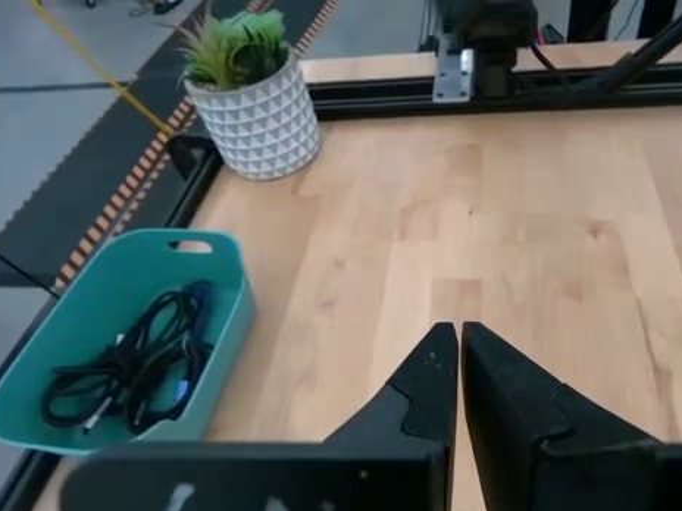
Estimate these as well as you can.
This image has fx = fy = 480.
How far across, left or right, is the teal bin @ column 146, row 265 from the jaws, in inches? Positive means left. Answer: 10.6
How far does the hand need to go straight ahead to be even with the teal bin @ column 146, row 265, in inches? Answer: 13.3
